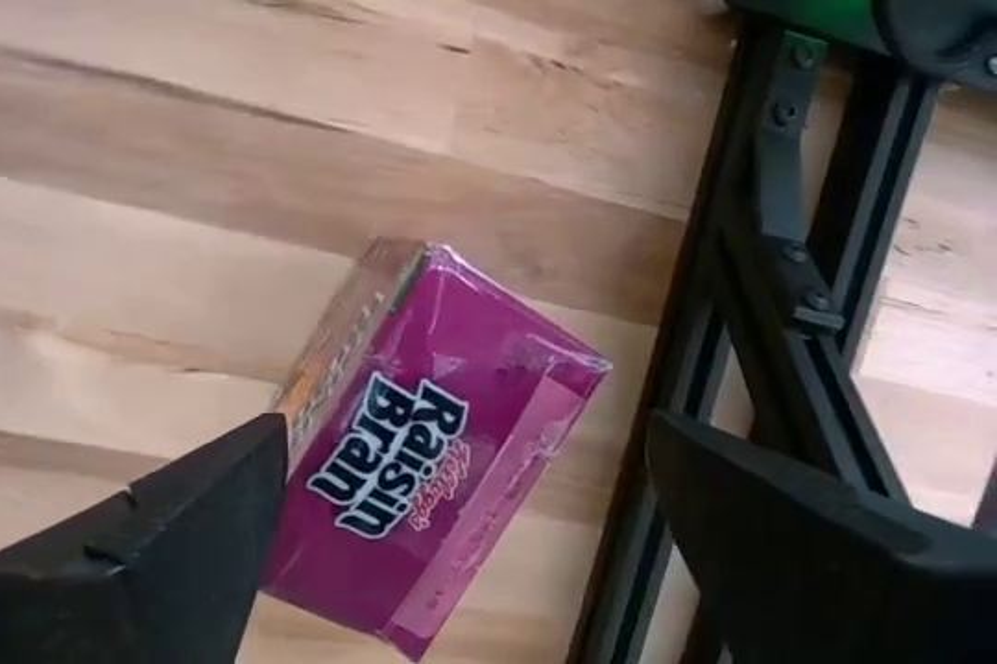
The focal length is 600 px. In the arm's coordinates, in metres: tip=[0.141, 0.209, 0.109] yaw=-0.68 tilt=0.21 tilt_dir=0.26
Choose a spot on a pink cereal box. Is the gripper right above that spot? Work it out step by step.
Pink cereal box: pixel (434, 469)
Going straight down, the gripper lands at: (476, 439)
Error right in the image: about -0.009 m
Error up in the image: about -0.003 m
Image right, in the arm's axes = (cos(yaw), sin(yaw)) = (cos(-0.68), sin(-0.68)) = (0.778, -0.629)
Image up, in the arm's axes = (-sin(yaw), cos(yaw)) = (0.629, 0.778)
Move = error right * image right + error up * image up = -0.009 * (0.778, -0.629) + (-0.003) * (0.629, 0.778) = (-0.009, 0.003) m
Goal = tip + move = (0.141, 0.209) + (-0.009, 0.003) = (0.132, 0.212) m
Distance to move = sqrt((-0.009)^2 + 0.003^2) = 0.009 m
Lined up (within 0.02 m)? 0.009 < 0.02, so yes
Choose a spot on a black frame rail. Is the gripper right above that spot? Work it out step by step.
Black frame rail: pixel (776, 332)
Going straight down, the gripper lands at: (476, 439)
Error right in the image: about 0.112 m
Error up in the image: about 0.004 m
Image right, in the arm's axes = (cos(yaw), sin(yaw)) = (cos(-0.68), sin(-0.68)) = (0.778, -0.629)
Image up, in the arm's axes = (-sin(yaw), cos(yaw)) = (0.629, 0.778)
Move = error right * image right + error up * image up = 0.112 * (0.778, -0.629) + 0.004 * (0.629, 0.778) = (0.090, -0.067) m
Goal = tip + move = (0.141, 0.209) + (0.090, -0.067) = (0.231, 0.142) m
Distance to move = sqrt(0.090^2 + (-0.067)^2) = 0.112 m
Lined up (within 0.02 m)? 0.112 >= 0.02, so no
